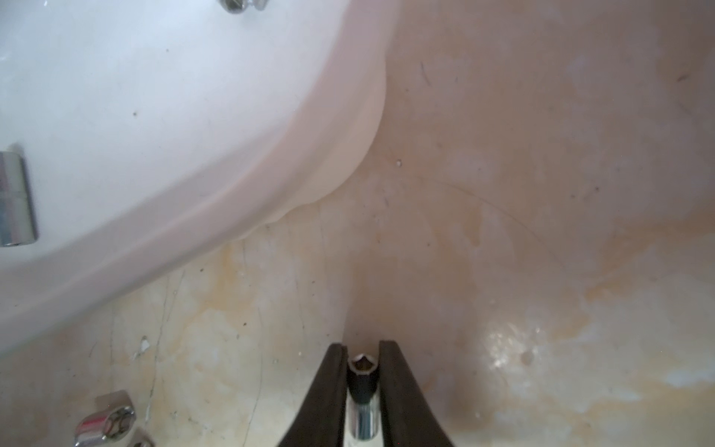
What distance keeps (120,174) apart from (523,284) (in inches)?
7.28

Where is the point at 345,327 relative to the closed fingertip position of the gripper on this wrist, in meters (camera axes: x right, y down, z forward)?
(-0.007, -0.008, 0.012)

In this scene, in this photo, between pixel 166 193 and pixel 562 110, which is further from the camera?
pixel 166 193

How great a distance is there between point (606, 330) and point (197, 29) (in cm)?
19.6

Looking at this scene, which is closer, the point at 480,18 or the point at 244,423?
the point at 480,18

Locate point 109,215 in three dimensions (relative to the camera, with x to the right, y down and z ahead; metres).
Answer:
(-0.126, -0.002, 0.125)

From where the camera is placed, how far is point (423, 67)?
96 millimetres

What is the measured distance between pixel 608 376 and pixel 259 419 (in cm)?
14.2

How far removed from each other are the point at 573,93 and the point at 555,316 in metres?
0.074

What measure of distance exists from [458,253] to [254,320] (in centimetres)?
9.4

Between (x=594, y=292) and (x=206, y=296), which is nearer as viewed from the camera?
(x=594, y=292)

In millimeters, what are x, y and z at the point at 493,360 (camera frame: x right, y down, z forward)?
(51, 50, 96)

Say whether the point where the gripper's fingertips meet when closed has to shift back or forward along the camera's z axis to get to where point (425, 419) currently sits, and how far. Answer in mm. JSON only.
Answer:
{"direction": "back", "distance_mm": 32}

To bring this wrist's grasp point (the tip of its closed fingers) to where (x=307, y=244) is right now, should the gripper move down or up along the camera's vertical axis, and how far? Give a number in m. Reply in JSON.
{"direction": "up", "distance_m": 0.041}

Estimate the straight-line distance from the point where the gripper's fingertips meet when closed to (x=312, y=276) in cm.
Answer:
3.7

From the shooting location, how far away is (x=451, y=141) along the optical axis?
0.313ft

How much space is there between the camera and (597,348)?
0.088 metres

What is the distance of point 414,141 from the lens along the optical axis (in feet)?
0.322

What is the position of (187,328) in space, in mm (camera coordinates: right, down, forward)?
(-85, 50, 123)

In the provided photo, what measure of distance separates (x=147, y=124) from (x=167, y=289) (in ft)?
0.243

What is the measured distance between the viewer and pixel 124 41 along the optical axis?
11.7 centimetres

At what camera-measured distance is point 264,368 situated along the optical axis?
0.115m

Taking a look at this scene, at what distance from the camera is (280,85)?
0.104 meters

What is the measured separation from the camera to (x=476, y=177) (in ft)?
0.309

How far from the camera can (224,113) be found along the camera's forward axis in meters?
0.109
